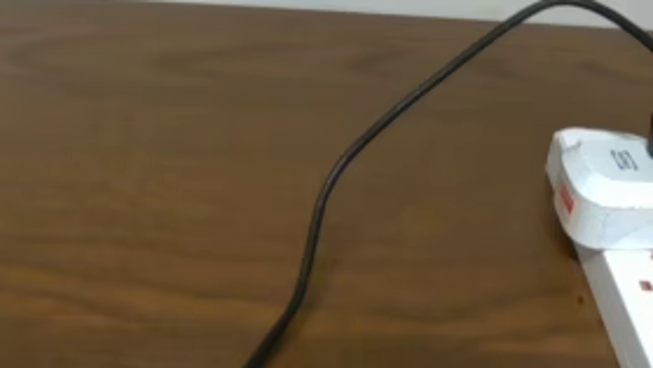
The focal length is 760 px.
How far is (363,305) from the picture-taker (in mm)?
342

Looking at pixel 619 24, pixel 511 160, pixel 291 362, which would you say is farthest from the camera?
pixel 619 24

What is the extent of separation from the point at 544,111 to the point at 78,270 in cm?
30.1

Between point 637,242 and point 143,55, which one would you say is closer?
point 637,242

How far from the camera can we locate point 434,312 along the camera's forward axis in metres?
0.339

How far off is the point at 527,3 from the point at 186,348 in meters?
0.410

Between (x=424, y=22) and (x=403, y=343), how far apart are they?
339 millimetres

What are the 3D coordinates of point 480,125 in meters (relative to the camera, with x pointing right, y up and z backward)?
(0.096, 0.037, -0.471)

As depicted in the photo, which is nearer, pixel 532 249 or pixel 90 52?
pixel 532 249

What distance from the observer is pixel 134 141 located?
443 millimetres

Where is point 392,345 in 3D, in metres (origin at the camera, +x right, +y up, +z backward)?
(0.028, -0.067, -0.323)

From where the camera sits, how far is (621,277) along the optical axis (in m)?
0.324

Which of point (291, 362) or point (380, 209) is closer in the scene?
point (291, 362)

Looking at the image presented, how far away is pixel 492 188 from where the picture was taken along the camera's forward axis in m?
0.417

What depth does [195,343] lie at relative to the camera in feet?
1.052

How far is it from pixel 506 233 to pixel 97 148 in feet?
0.764

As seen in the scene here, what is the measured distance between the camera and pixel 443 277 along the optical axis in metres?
0.357

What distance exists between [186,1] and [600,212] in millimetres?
392

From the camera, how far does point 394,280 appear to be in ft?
1.165

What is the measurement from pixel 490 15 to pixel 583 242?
0.994ft

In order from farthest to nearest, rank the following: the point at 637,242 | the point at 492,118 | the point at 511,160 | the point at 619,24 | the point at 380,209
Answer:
the point at 619,24
the point at 492,118
the point at 511,160
the point at 380,209
the point at 637,242

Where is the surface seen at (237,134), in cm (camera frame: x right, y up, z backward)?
(-5.3, 3.0, -45.4)

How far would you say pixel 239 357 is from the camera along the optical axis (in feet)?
1.035
